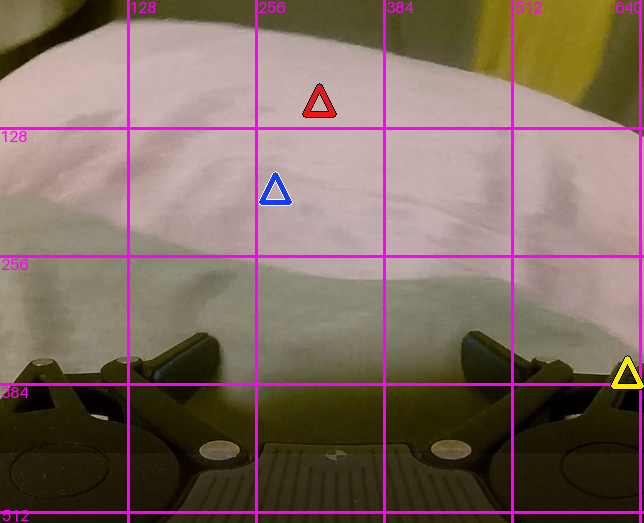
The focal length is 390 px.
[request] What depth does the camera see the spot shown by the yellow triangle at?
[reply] Approximately 2.9 inches.
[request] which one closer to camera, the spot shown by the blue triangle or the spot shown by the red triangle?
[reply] The spot shown by the blue triangle is nearer the lens.
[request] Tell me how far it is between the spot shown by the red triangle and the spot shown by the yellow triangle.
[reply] That's roughly 10.1 inches.
